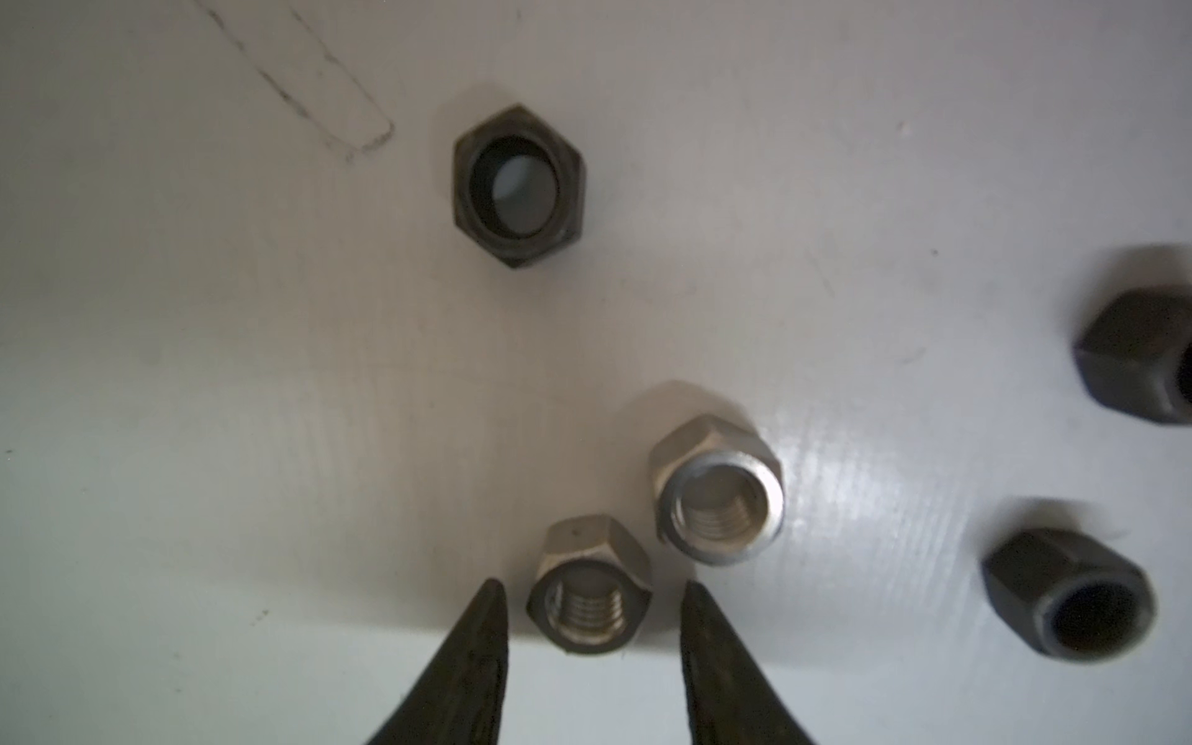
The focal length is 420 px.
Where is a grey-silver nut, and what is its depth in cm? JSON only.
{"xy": [515, 164], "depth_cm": 7.6}
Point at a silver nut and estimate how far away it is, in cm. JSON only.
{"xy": [714, 498], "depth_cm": 8.8}
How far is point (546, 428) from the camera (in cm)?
9.0
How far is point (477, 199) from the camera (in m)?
0.070
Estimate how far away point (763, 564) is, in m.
0.094
